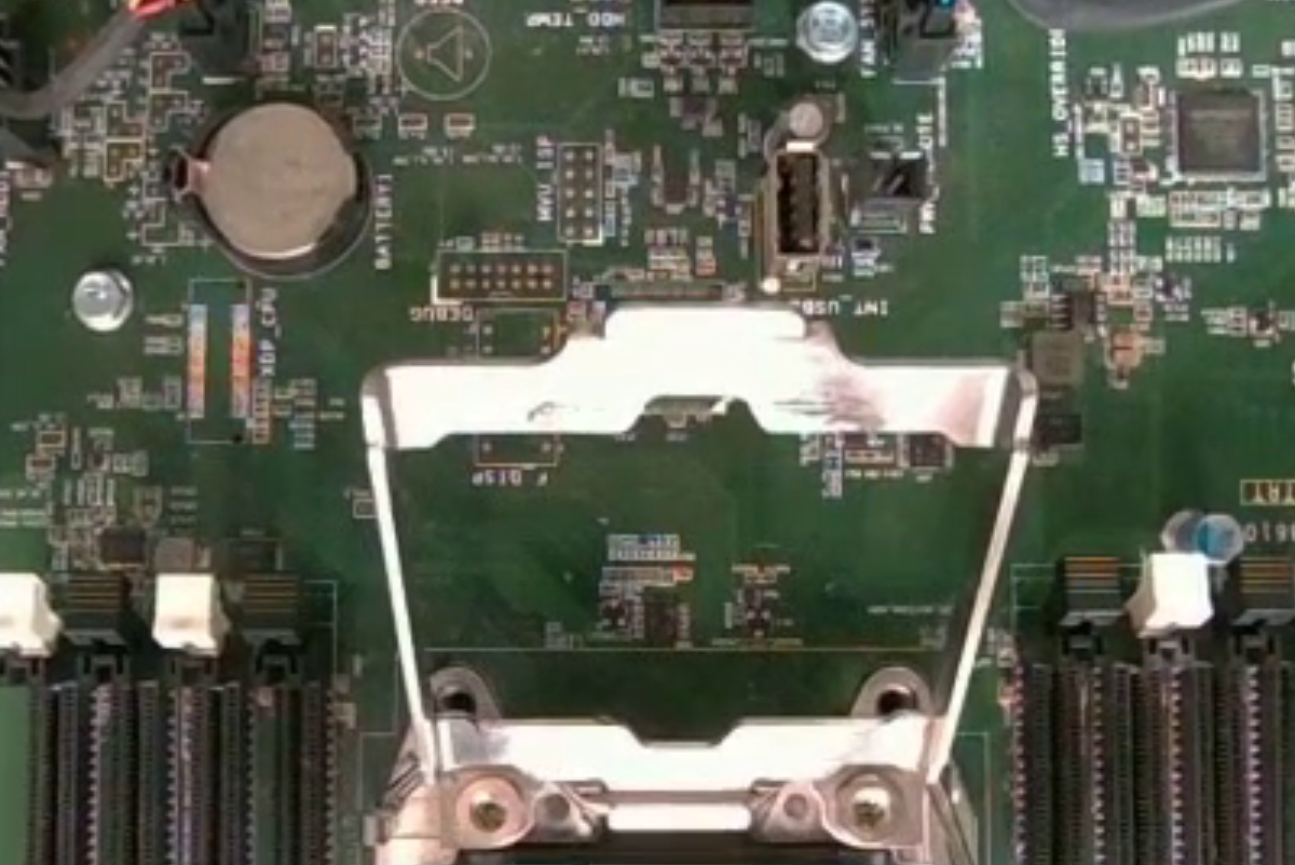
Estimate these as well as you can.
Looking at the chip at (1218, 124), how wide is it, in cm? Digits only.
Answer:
1.1
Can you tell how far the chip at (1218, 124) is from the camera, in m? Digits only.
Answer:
0.168
